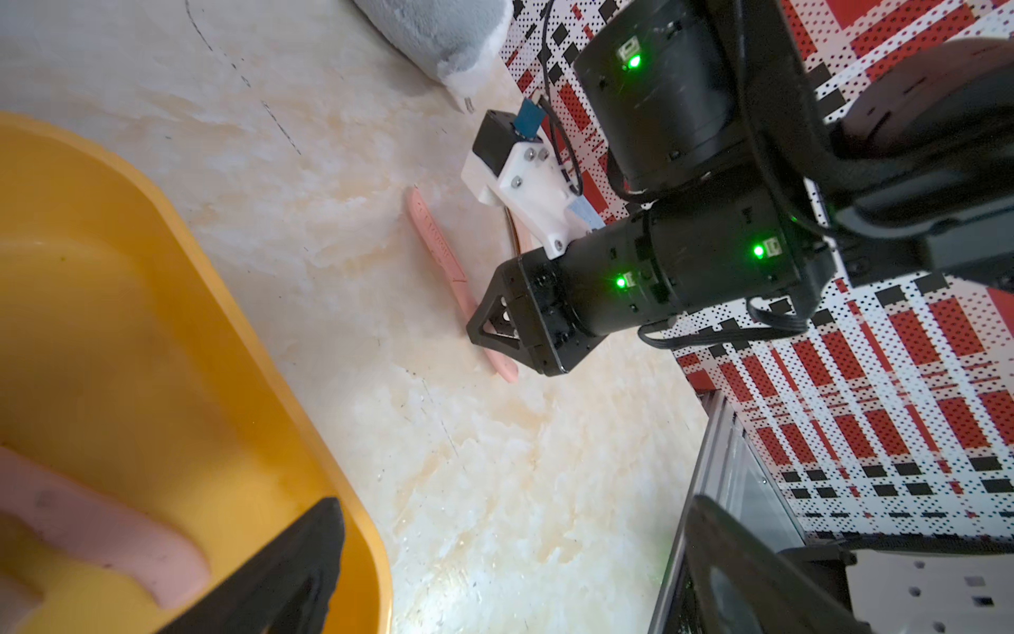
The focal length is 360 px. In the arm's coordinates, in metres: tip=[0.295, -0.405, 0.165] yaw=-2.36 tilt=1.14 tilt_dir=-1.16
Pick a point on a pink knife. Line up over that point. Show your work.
Pink knife: pixel (431, 230)
Where the gripper would land: (344, 527)
Error right in the image ≈ 0.021 m
Error up in the image ≈ 0.209 m
Image right, in the arm's axes = (cos(yaw), sin(yaw)) = (cos(-2.36), sin(-2.36)) = (-0.710, -0.704)
Image up, in the arm's axes = (-sin(yaw), cos(yaw)) = (0.704, -0.710)
Move = error right * image right + error up * image up = 0.021 * (-0.710, -0.704) + 0.209 * (0.704, -0.710) = (0.132, -0.163) m
Target = tip + move = (0.295, -0.405) + (0.132, -0.163) = (0.427, -0.568) m
Length of the move = sqrt(0.132^2 + (-0.163)^2) = 0.210 m
Lined up already (within 0.02 m)? 0.210 >= 0.02, so no
